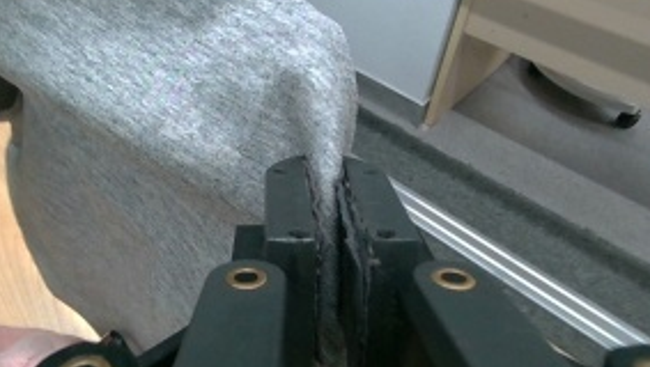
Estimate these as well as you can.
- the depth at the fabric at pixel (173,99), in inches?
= 4.8
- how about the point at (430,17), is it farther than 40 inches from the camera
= yes
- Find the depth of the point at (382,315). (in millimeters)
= 80
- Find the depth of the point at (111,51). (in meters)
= 0.127
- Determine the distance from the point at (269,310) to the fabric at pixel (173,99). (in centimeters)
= 7.8
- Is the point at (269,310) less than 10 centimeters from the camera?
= yes
